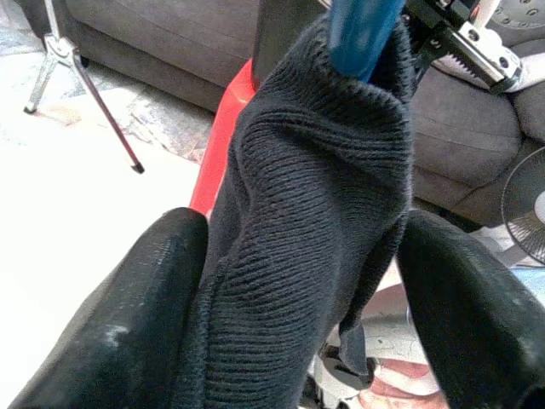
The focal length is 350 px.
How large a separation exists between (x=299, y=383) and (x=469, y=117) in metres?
1.04

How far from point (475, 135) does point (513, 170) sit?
0.490 feet

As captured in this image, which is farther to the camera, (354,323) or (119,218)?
(119,218)

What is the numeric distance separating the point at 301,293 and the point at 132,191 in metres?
0.99

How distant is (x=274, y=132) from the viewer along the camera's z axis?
0.07m

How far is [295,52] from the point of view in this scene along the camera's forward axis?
71 millimetres

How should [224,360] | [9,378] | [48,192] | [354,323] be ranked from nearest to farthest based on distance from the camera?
[224,360] → [354,323] → [9,378] → [48,192]

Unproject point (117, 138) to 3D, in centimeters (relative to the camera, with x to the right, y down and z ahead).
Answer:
(-41.9, -17.1, 90.6)

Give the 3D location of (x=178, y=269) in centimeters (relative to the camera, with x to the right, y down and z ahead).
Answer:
(-2.0, 1.4, 7.1)

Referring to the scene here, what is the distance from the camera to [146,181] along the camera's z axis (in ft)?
3.27

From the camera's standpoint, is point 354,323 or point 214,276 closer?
point 214,276

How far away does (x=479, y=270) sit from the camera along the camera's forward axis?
2.62 inches

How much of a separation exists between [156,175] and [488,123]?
0.95 metres

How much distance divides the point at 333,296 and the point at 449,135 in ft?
3.31

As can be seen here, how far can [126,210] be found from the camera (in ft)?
3.04

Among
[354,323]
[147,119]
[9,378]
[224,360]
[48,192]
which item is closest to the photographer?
[224,360]

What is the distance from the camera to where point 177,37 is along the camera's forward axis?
918 mm

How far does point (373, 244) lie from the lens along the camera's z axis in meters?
0.08

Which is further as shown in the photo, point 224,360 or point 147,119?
point 147,119

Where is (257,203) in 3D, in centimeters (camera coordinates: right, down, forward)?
(-0.4, 0.0, 7.2)

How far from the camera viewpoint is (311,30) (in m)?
0.07

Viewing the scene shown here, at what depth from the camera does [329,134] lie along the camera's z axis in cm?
6.8

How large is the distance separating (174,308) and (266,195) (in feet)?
0.09
